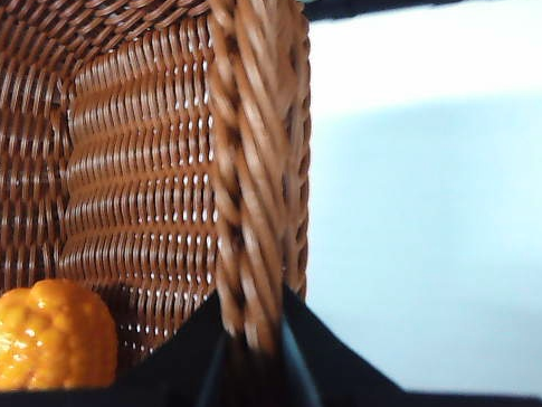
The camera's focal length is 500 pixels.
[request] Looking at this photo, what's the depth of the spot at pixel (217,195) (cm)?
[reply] Close to 11 centimeters.
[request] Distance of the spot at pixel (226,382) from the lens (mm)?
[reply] It's about 108 millimeters away.
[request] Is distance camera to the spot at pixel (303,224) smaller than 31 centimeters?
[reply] Yes
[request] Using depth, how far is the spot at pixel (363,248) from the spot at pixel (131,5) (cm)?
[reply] Straight line: 22 centimeters.
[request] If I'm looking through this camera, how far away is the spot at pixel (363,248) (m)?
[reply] Roughly 0.36 meters from the viewpoint.
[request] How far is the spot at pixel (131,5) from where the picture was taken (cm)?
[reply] Maybe 21 centimeters.
